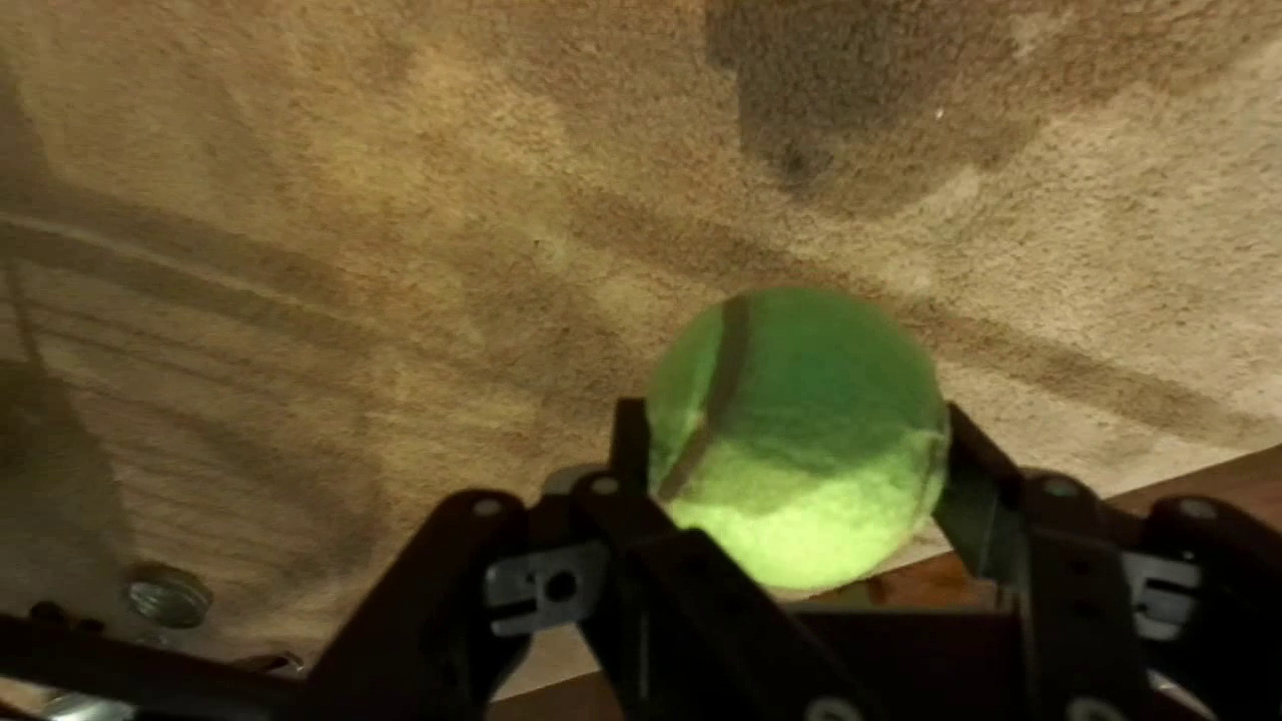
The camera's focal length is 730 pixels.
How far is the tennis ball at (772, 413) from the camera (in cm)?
13.8
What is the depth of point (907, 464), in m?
0.13
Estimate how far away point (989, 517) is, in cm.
13.1
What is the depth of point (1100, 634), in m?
0.08
